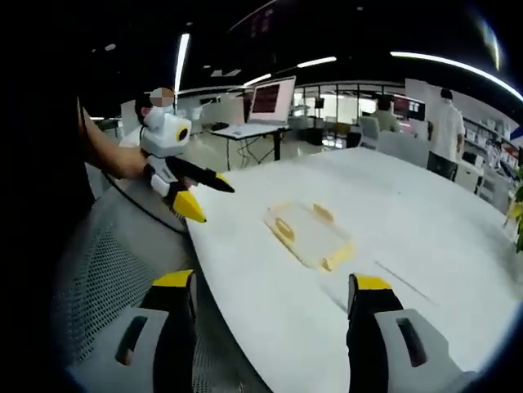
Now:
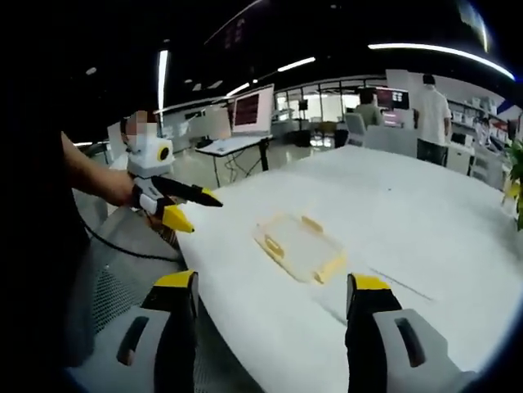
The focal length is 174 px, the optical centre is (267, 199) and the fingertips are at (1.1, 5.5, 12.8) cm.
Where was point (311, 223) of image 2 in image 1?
[323, 211]
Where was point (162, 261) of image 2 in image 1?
[167, 229]
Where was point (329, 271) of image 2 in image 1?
[338, 259]
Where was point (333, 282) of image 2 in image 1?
[340, 269]
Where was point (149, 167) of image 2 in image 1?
[165, 146]
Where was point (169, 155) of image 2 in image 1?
[187, 136]
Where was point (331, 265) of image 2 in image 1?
[340, 253]
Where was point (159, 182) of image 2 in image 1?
[173, 163]
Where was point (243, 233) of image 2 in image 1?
[253, 216]
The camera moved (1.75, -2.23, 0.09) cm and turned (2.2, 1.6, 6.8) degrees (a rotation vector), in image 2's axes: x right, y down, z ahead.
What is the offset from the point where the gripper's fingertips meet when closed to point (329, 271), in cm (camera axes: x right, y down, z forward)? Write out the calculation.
Match in image 1: (338, 259)
Lens distortion: too large to triangulate
Depth ~ 25.6 cm
Right of the camera ~ 10.3 cm
Down from the camera ~ 12.0 cm
Offset = (right, down, depth) - fingertips = (10.3, 12.0, 25.6) - (1.1, 5.5, 12.8) = (9.2, 6.5, 12.8) cm
Is that point where the fingertips would close? no
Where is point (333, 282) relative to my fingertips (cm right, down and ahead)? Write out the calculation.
Match in image 1: (340, 269)
Lens distortion: too large to triangulate
Depth ~ 23.7 cm
Right of the camera ~ 10.3 cm
Down from the camera ~ 13.0 cm
Offset = (right, down, depth) - fingertips = (10.3, 13.0, 23.7) - (1.1, 5.5, 12.8) = (9.2, 7.5, 10.9) cm
Is that point where the fingertips would close? no
